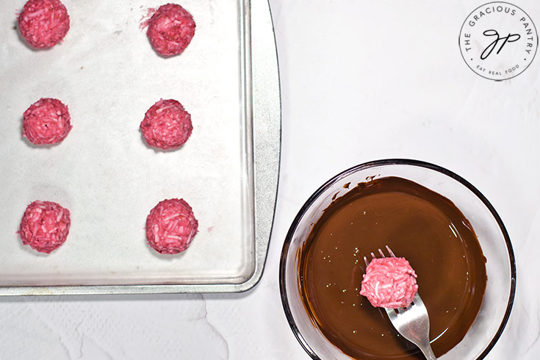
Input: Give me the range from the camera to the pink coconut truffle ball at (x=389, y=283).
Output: 54.4 centimetres
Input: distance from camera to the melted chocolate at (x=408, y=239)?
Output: 56.5 centimetres
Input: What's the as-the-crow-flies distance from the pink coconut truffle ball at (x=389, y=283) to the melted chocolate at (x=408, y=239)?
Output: 3.5 centimetres
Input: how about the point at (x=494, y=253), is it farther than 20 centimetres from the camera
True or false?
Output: true
